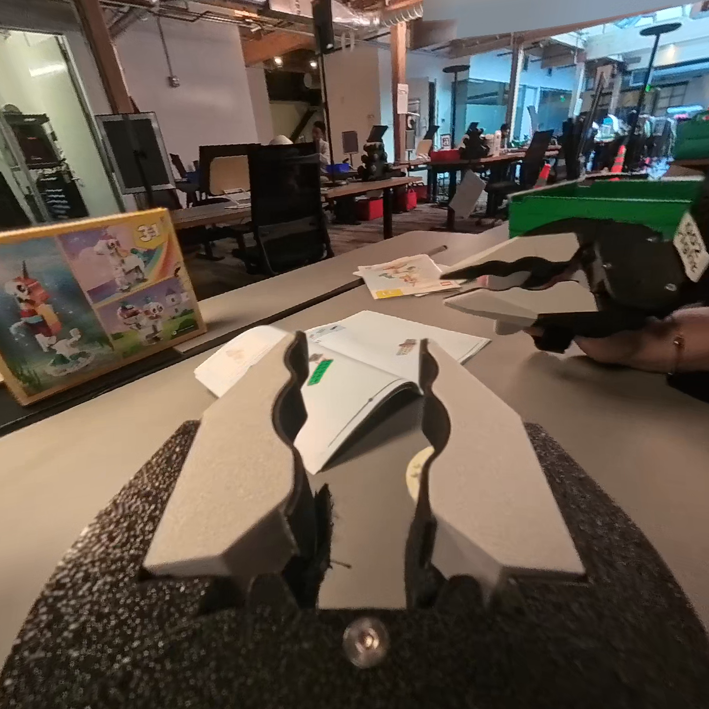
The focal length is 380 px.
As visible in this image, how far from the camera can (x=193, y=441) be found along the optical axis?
8.6cm

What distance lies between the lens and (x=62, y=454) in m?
0.285

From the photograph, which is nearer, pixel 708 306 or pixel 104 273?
pixel 708 306

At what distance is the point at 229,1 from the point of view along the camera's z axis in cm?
530.9

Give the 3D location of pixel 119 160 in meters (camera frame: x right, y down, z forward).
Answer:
(-1.079, -0.871, 1.811)

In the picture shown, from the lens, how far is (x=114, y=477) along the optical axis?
0.847ft

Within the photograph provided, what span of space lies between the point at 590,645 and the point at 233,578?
0.055 meters

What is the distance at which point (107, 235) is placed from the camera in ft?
1.236

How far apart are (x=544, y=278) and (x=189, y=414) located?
1.016 ft

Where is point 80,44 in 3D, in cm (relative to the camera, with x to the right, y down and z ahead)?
(-327.4, -366.2, 484.2)

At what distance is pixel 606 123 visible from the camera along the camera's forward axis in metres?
5.071

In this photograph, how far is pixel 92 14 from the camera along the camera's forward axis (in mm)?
3902

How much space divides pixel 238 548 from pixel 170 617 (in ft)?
0.043

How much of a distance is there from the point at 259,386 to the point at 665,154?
650.3cm

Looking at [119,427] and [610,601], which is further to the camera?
[119,427]

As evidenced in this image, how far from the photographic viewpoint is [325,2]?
287.6 cm
